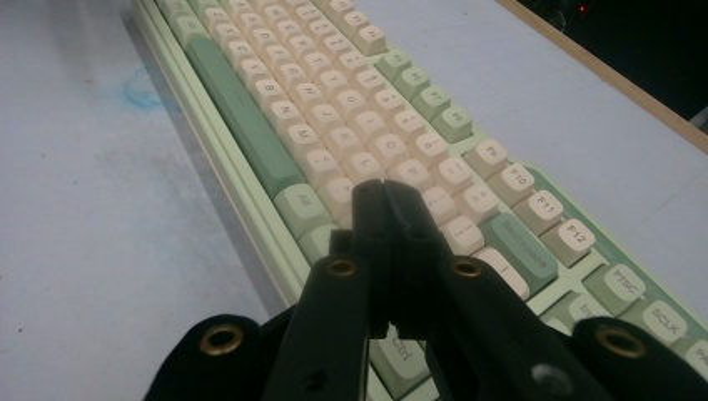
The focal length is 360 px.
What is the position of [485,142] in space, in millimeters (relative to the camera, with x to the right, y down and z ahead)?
(70, -31, 193)

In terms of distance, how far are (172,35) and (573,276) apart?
10.05 inches

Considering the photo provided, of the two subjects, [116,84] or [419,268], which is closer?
[419,268]

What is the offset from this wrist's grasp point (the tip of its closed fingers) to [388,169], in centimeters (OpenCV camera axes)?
(0.9, -2.2, 6.9)

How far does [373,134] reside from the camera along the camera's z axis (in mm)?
189

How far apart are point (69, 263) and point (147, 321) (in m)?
0.042

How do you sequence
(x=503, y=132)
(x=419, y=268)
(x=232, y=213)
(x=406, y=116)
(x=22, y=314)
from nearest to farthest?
(x=419, y=268) → (x=22, y=314) → (x=232, y=213) → (x=406, y=116) → (x=503, y=132)

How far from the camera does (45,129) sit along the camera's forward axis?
0.182m

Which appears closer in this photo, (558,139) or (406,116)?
(406,116)

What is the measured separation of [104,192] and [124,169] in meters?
0.016

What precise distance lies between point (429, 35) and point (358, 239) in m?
0.314

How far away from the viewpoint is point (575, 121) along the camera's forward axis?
306 millimetres

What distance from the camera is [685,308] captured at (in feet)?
0.539

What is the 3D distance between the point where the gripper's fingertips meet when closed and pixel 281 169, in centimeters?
6.9

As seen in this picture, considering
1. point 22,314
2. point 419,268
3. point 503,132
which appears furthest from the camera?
point 503,132

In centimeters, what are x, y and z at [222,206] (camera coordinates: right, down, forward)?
(-6.4, 0.3, 17.8)

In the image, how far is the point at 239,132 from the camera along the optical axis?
176 millimetres

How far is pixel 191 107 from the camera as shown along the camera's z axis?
0.628 feet

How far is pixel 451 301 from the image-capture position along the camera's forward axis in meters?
0.066

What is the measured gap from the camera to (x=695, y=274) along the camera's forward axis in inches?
8.88

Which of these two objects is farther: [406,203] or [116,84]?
[116,84]

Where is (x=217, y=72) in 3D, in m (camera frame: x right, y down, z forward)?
(-0.073, -0.069, 0.195)

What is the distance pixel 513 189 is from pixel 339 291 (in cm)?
14.0

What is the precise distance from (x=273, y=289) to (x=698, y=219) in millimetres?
304

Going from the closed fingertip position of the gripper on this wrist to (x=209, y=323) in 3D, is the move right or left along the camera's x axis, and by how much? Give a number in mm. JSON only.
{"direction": "left", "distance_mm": 33}

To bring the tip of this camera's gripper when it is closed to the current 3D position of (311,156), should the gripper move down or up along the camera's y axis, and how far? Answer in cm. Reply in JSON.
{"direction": "up", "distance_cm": 2.7}

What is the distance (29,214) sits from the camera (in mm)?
154
